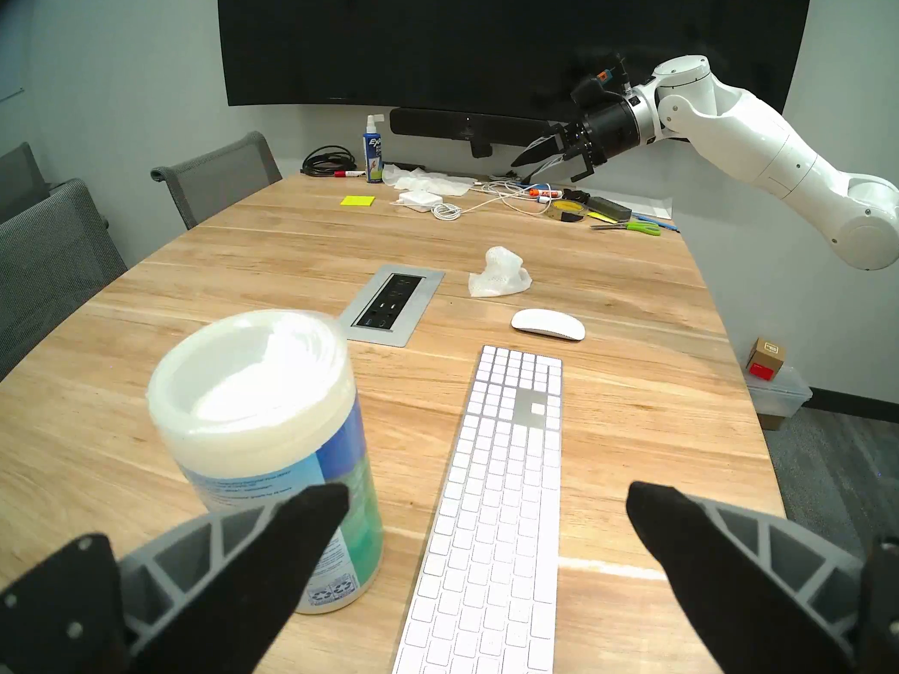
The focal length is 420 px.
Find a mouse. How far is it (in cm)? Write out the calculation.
Position in the image: (535, 320)
Endpoints: (513, 316), (584, 330)
Span in the image = sqrt((584 - 513)^2 + (330 - 316)^2) = 72 px
True span: about 11.0 cm
Distance from the camera = focal length * true span / span in the image = 420 * 11.0 / 72 = 64.2 cm
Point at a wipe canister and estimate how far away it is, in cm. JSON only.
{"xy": [252, 400], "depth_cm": 19.4}
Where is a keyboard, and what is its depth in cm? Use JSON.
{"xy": [481, 613], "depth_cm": 31.4}
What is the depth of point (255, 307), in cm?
63.3
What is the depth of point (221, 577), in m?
0.07
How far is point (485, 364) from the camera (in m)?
0.56
